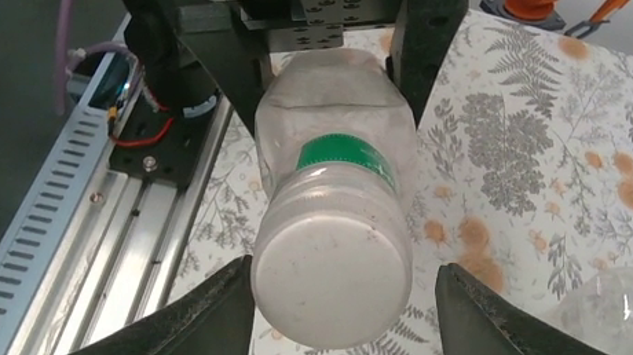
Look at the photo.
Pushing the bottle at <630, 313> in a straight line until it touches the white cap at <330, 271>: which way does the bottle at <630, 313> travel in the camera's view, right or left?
left
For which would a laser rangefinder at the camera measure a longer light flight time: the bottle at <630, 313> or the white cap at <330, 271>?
the bottle
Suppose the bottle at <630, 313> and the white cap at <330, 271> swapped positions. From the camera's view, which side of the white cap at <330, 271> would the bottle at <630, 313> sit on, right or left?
left
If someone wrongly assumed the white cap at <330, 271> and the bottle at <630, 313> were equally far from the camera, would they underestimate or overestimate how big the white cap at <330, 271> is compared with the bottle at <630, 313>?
overestimate
